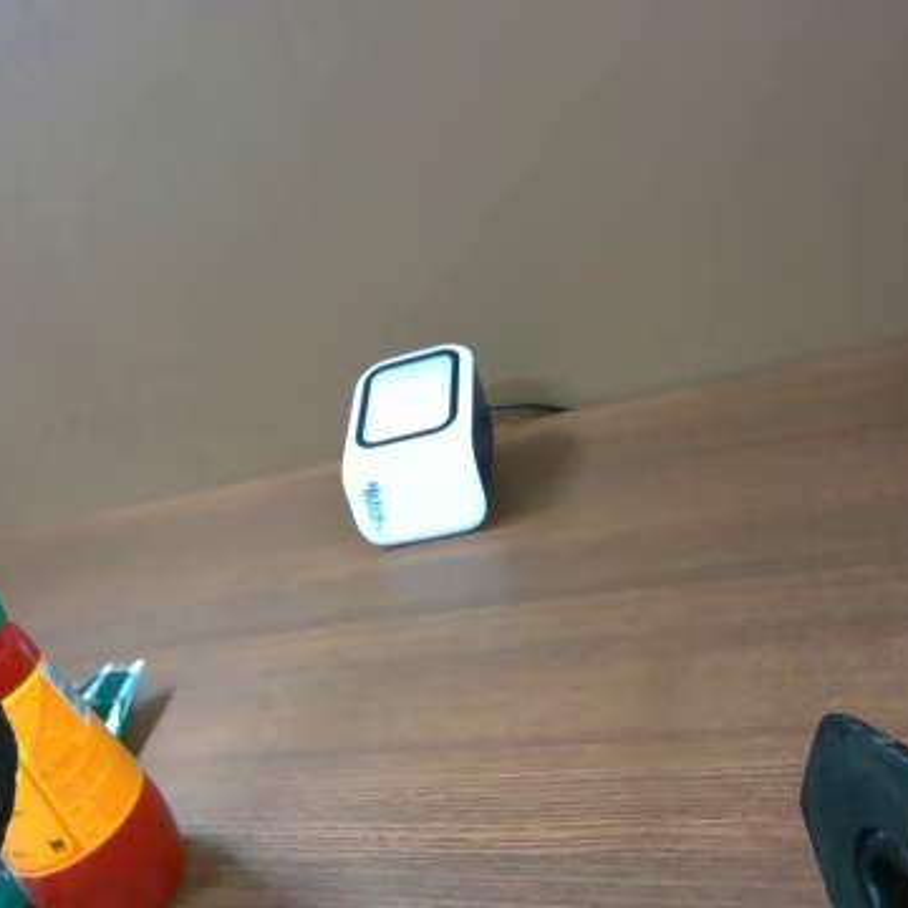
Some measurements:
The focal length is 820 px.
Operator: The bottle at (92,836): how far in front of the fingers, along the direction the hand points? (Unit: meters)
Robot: 0.147
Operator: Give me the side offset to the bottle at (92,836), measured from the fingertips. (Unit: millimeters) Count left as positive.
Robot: +122
